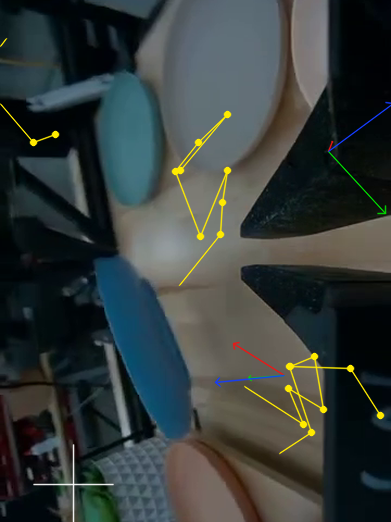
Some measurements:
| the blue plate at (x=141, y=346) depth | 0.26 meters |
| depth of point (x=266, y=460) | 0.39 meters |
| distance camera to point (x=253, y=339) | 0.38 meters |
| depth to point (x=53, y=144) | 0.71 meters |
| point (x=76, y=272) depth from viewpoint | 0.31 meters |
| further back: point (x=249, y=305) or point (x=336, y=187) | point (x=249, y=305) |
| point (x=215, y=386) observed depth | 0.45 meters |
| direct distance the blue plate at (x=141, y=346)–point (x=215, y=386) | 0.23 meters |
